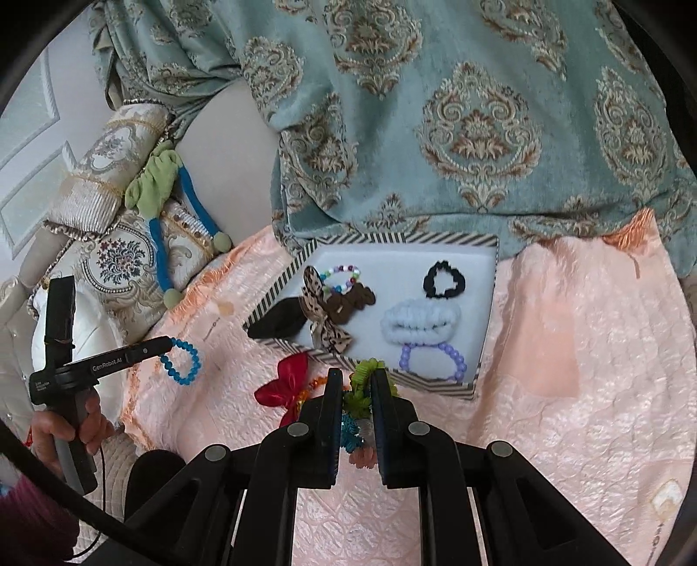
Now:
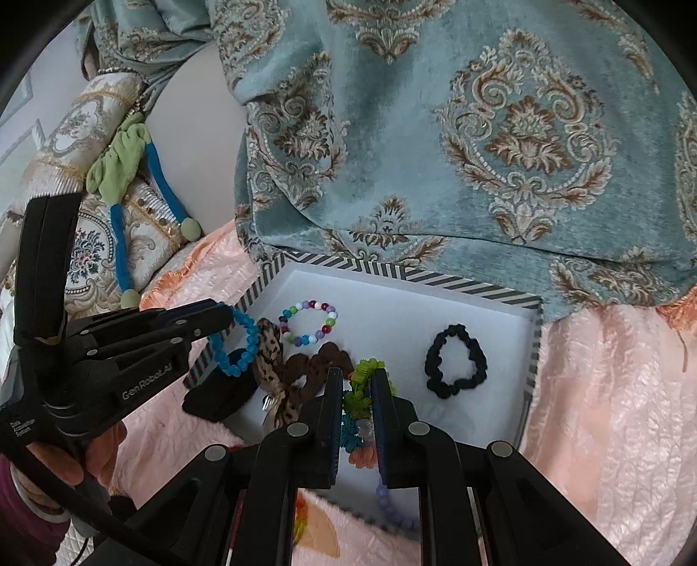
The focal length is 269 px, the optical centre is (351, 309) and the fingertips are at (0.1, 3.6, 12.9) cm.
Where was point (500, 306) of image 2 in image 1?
[472, 248]
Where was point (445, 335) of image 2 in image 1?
[435, 268]
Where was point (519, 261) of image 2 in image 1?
[485, 223]
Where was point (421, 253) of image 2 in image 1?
[416, 228]
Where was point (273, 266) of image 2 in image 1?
[306, 251]
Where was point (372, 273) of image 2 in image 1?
[382, 242]
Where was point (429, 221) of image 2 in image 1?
[419, 205]
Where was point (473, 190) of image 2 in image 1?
[445, 180]
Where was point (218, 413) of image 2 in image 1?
[278, 333]
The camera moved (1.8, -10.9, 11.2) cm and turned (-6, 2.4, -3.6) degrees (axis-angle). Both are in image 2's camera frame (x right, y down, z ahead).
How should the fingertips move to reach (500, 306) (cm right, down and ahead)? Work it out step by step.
Same point in image 1: (472, 248)
Lens distortion: too large to triangulate
Depth by eye ~ 23.7 cm
Right of the camera ~ 14.8 cm
Down from the camera ~ -0.3 cm
From the fingertips = (right, down, depth) - fingertips = (14.8, -0.3, 23.7) - (0.1, 3.6, 12.9) = (14.7, -3.9, 10.8) cm
Between the fingers? no
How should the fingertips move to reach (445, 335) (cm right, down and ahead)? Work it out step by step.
Same point in image 1: (435, 268)
Lens distortion: small
With the camera's turn undone = (435, 268) rotated by (6, -2.4, 3.6) degrees = (428, 244)
Disparity in y = 244 - 335 = -91 px
Pixels from centre = 244 - 309 = -65 px
Depth = (focal length * move down - pixels from centre * move ahead) / disparity = (269 * (-10.9) - (-65) * 11.2) / (-91) = (-2932.1 - (-728)) / (-91) = -2204.1 / (-91) = 24.2 cm
Right of the camera ~ 8.9 cm
Down from the camera ~ 2.4 cm
From the fingertips = (right, down, depth) - fingertips = (8.9, 2.4, 24.2) - (0.1, 3.6, 12.9) = (8.8, -1.2, 11.3) cm
Between the fingers? no
